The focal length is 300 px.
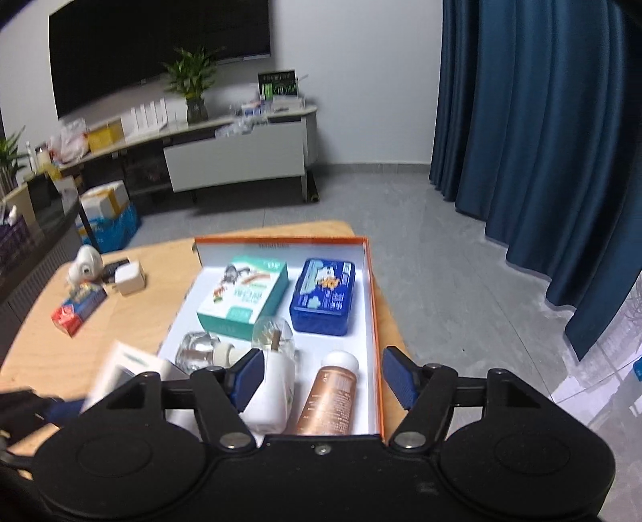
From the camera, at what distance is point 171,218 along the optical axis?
4.619 ft

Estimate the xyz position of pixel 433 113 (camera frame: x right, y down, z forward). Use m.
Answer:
(0.658, -0.997, 1.493)

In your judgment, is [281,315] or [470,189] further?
[470,189]

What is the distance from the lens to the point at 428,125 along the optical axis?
154.6 cm

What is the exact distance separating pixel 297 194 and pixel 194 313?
1299 millimetres

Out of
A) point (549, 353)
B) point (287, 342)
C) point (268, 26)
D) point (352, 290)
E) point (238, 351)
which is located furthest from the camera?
point (268, 26)

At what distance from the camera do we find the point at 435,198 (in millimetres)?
1502

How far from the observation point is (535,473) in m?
0.037

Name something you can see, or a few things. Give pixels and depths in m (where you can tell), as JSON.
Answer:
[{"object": "teal-and-white carton", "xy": [245, 299], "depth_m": 0.308}, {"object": "blue plastic case", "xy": [323, 297], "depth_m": 0.306}, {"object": "small white cube charger", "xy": [131, 277], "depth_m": 0.363}, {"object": "white cap", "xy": [340, 361], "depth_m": 0.249}, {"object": "clear glass bottle", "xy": [199, 351]}, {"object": "orange-rimmed white tray", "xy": [370, 306], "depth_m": 0.288}]

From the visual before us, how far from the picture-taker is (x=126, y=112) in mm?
1281

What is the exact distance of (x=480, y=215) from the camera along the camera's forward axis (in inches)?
51.30

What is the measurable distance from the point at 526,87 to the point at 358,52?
3.031 ft

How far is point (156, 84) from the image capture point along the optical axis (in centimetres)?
122.4

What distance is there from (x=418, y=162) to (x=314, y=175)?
65.9cm

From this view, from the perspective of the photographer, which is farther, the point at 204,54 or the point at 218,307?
the point at 204,54

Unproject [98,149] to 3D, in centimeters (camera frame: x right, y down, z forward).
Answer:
(-127.7, -74.8, 121.9)

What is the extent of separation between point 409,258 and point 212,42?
146.6cm

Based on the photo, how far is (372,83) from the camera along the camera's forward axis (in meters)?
1.380
